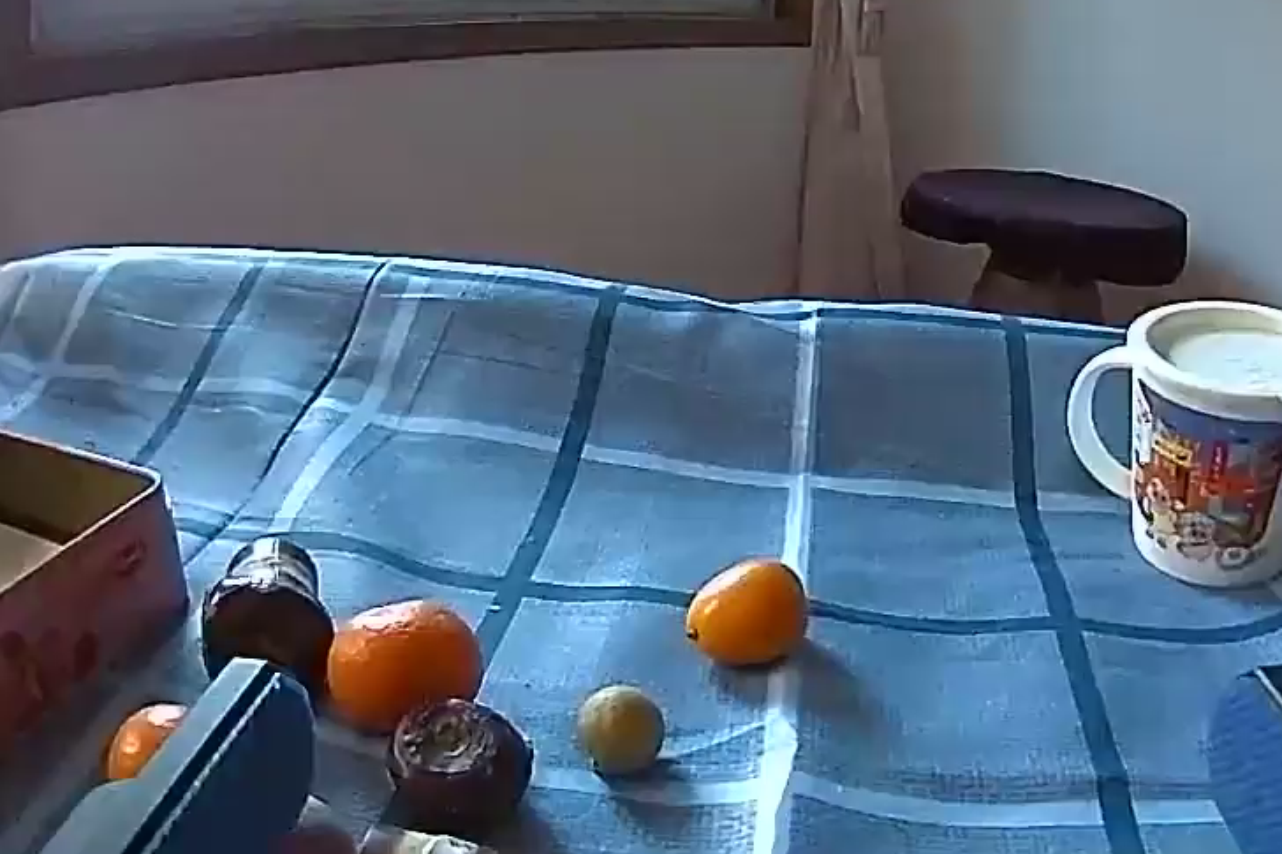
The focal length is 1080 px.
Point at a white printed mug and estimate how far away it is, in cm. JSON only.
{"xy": [1231, 388], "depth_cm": 38.0}
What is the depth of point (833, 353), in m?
0.527
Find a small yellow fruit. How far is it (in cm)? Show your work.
Pixel: (751, 610)
Opposite edges: (687, 614), (805, 614)
Apparent span = 805 − 687 = 118 px
Actual span ≈ 3.9 cm
Distance from the camera = focal length × actual span / apparent span = 1080 × 3.9 / 118 = 35.7 cm
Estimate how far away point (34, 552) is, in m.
0.363
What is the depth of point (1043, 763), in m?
0.310
